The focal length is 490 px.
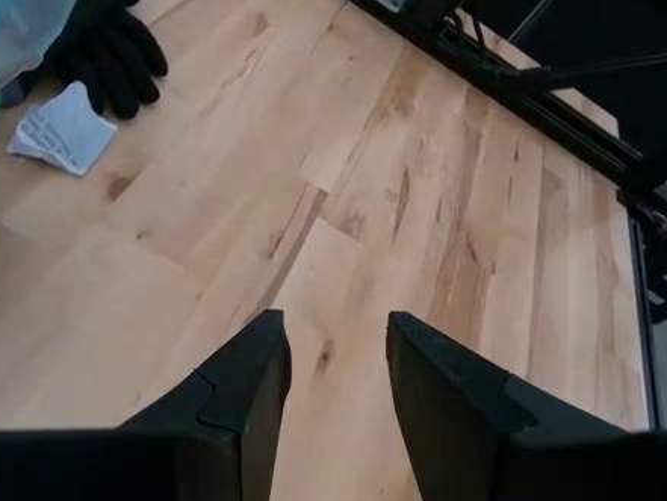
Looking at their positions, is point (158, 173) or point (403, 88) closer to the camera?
point (158, 173)

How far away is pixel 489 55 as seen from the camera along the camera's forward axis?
68.8 centimetres

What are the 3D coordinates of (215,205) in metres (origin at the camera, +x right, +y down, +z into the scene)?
(-0.091, -0.035, 0.370)

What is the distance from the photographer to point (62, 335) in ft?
0.894

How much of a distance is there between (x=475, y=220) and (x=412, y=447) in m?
0.450

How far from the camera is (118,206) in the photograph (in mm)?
331

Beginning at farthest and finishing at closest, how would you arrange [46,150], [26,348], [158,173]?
[158,173] → [46,150] → [26,348]

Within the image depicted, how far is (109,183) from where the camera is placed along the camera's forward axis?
0.336m

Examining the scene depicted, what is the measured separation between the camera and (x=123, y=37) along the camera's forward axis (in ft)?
1.272

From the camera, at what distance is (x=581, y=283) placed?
54.8cm

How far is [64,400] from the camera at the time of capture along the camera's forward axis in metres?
0.257

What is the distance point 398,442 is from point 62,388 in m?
0.220

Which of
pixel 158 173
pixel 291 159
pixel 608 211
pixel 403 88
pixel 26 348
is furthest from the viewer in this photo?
pixel 608 211

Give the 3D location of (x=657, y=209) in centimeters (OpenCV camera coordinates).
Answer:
(45.9, -5.8, 72.8)

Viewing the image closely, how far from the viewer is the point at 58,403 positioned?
0.836 feet

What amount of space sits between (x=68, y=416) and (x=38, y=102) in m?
0.228

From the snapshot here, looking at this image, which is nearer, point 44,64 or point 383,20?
point 44,64

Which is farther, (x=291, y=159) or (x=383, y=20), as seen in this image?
(x=383, y=20)

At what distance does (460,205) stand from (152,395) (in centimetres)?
36.0

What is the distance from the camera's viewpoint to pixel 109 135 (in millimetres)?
349

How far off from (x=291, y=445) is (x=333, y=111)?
32.8 cm

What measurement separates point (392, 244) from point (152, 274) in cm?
21.2

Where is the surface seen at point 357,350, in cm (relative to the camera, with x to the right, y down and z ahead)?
(1.7, 7.4, 36.6)
